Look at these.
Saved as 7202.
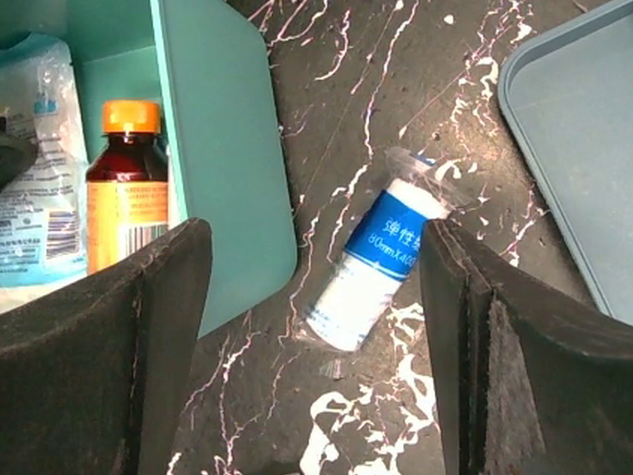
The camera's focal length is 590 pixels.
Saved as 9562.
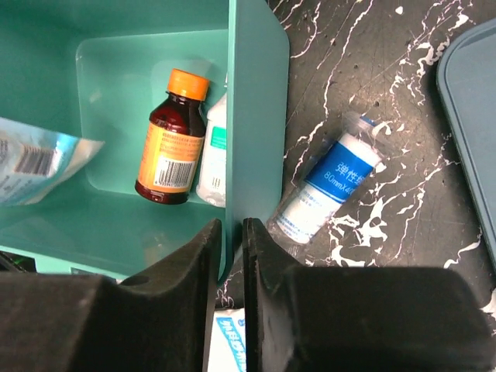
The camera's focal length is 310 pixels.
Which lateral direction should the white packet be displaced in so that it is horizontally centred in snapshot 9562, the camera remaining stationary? Right
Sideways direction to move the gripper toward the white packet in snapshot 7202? Left
